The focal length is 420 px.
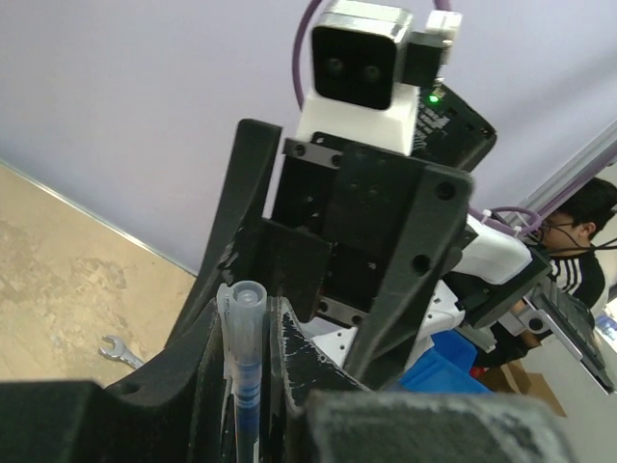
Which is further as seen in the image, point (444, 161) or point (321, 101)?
point (444, 161)

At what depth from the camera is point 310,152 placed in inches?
8.38

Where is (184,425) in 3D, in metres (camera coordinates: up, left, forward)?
(-0.029, 0.019, 0.060)

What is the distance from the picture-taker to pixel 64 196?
2.306 feet

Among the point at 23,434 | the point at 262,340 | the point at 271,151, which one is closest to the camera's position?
the point at 23,434

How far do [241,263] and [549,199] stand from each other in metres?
0.685

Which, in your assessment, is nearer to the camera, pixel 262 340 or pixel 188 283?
pixel 262 340

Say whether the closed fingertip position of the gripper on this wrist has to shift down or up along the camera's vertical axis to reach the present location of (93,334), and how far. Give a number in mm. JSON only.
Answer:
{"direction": "down", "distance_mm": 107}

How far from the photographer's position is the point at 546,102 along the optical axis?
66.3cm

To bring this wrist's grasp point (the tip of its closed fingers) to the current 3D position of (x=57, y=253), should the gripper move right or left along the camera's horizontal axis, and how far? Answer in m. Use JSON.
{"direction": "left", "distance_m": 0.341}

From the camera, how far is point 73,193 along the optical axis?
701 mm

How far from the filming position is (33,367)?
0.430 m

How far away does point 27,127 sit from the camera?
643 mm

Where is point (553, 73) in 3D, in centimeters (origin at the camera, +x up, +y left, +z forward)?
(23.4, -36.2, 64.3)

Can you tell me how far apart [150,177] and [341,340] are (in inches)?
16.86

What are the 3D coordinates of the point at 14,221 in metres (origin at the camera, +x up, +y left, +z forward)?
(0.015, 0.420, 0.554)

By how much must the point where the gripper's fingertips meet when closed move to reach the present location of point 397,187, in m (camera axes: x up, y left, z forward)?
(0.046, -0.061, 0.050)

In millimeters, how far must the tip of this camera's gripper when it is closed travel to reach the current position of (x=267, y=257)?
73

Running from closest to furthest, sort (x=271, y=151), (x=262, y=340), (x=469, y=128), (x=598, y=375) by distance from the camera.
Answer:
(x=262, y=340)
(x=271, y=151)
(x=469, y=128)
(x=598, y=375)

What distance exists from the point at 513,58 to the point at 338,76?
0.543 m

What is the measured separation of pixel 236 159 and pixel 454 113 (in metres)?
0.138

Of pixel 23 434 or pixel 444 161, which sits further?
pixel 444 161

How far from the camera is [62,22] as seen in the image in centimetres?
57.3

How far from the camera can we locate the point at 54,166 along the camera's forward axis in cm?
67.6

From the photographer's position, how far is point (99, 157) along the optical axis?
674 mm

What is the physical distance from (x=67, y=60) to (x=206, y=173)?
26.9 centimetres

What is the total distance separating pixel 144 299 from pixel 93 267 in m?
0.088
